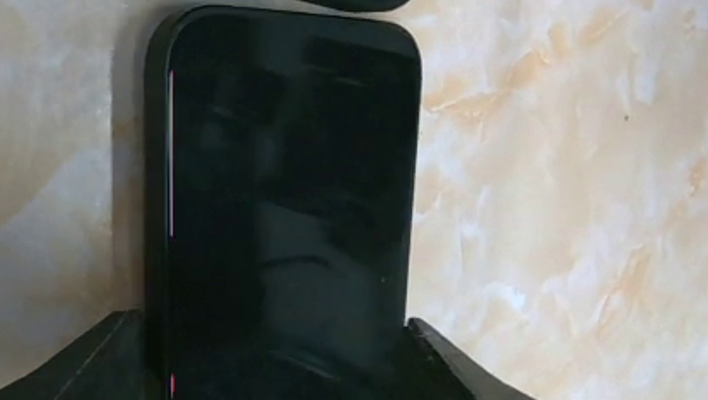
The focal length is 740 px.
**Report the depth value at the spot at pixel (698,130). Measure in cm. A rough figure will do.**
I'd estimate 29 cm.

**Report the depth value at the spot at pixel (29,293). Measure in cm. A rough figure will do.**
I'd estimate 13 cm.

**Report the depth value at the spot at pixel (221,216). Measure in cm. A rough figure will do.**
I'd estimate 15 cm.

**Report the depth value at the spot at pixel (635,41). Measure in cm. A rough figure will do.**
I'd estimate 25 cm.

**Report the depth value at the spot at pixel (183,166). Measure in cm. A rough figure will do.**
I'd estimate 14 cm.

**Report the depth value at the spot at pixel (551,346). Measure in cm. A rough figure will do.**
I'd estimate 25 cm.

